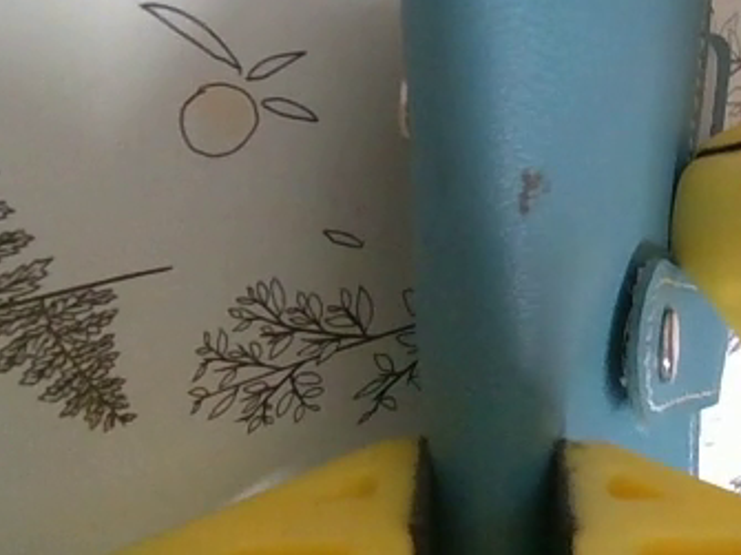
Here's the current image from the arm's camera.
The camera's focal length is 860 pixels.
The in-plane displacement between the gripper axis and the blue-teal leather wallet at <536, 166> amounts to 0.4 cm to the right and 3.7 cm up.
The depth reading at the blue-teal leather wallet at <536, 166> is 7.9 cm.
